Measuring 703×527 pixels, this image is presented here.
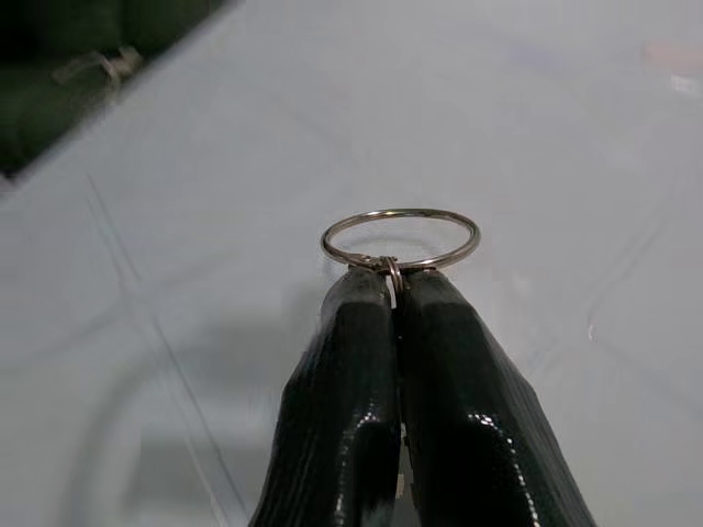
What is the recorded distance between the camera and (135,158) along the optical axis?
0.23 meters

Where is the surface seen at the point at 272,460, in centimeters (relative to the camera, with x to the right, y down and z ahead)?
(-1.1, 2.8, 6.1)

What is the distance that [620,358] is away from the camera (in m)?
0.13

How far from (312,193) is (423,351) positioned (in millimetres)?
139

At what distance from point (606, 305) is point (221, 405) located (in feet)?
0.41

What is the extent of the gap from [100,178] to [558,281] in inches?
8.30

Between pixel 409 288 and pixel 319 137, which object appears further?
pixel 319 137

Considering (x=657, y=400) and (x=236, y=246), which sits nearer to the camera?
(x=657, y=400)

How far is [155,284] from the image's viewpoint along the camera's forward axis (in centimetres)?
16.1

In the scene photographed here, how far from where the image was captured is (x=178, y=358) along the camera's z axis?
13.6cm

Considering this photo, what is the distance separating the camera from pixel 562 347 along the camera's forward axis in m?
0.13

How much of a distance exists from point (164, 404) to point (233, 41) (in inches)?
14.18

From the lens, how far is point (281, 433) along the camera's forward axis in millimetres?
62

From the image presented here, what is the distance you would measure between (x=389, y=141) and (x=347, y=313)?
17.8cm

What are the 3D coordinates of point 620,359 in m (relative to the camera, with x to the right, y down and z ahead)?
(0.079, 0.029, 0.130)

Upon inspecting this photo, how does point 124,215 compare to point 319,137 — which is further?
point 319,137

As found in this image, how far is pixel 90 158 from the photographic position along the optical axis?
23.6 cm

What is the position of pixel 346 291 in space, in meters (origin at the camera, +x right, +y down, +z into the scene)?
(-0.001, 0.006, 0.083)

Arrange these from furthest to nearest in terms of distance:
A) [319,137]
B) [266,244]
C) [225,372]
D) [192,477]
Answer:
1. [319,137]
2. [266,244]
3. [225,372]
4. [192,477]

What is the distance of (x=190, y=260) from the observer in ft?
0.55

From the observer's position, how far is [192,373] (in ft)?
0.43

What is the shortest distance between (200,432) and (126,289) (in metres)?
0.07

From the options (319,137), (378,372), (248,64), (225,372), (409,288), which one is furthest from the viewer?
(248,64)
